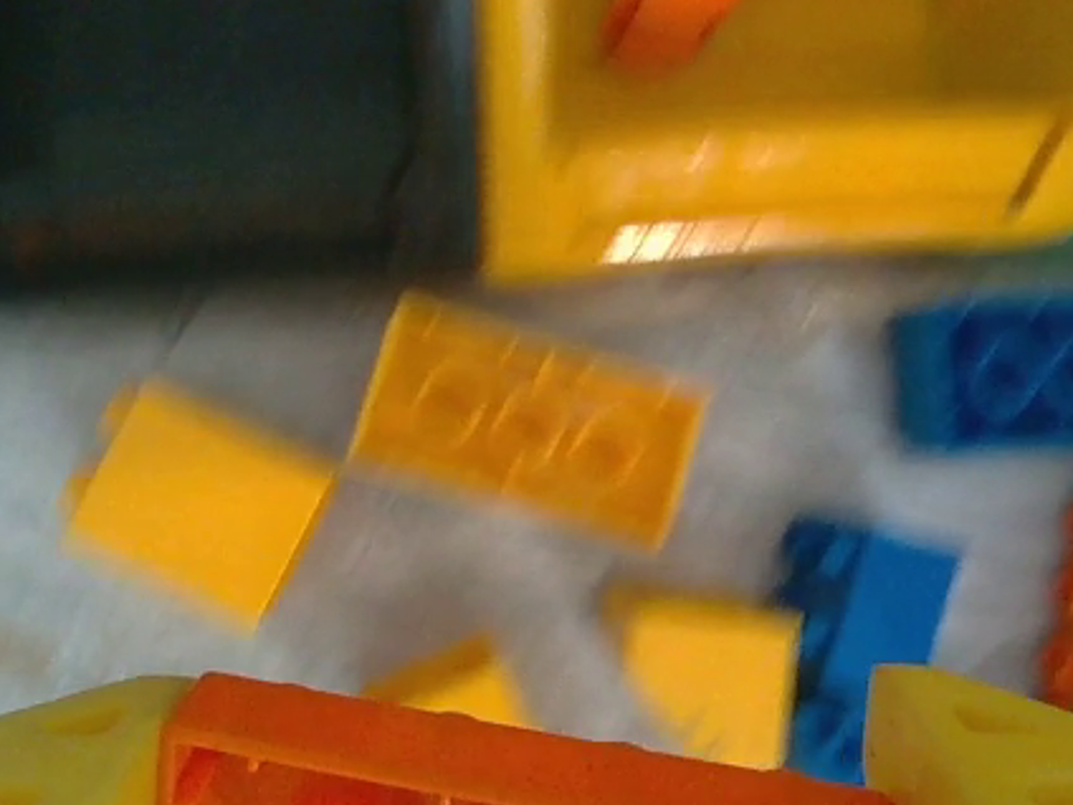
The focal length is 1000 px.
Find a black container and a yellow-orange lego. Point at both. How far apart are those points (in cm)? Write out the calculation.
Black container: pixel (49, 16), depth ~ 21.0 cm
Yellow-orange lego: pixel (482, 406), depth ~ 19.6 cm
Offset across the image ~ 12.4 cm
Depth offset = 21.0 - 19.6 = 1.4 cm
Total distance = sqrt(offset across the image**2 + depth offset**2) = sqrt(12.4**2 + 1.4**2) = 12.5 cm
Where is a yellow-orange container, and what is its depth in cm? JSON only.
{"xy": [942, 77], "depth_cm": 22.3}
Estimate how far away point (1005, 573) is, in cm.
22.3
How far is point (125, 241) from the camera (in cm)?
17.5
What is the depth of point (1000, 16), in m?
0.202
